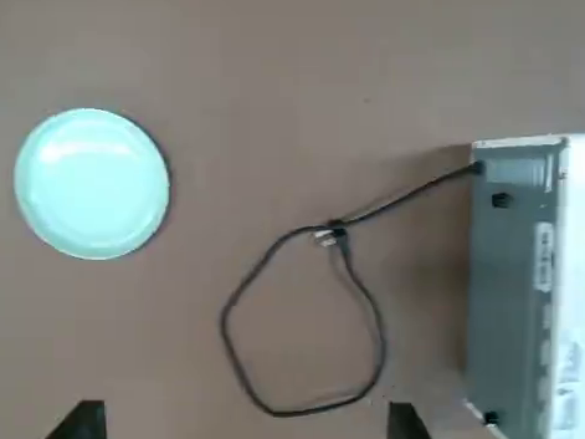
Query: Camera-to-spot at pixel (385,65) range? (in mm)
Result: The spot at pixel (385,65) sits about 622 mm away.
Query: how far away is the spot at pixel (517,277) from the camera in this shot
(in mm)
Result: Depth: 532 mm.
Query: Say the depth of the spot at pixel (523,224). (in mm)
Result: It's 517 mm away.
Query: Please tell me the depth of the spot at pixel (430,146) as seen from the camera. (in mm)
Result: It's about 646 mm away.
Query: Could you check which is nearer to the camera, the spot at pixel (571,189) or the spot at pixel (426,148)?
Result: I'd say the spot at pixel (571,189).
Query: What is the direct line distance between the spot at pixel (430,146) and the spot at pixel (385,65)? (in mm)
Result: It's about 119 mm.
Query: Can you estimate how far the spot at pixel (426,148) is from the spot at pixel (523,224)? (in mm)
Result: Estimated: 176 mm.
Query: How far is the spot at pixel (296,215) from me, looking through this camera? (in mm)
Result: I'd estimate 636 mm.
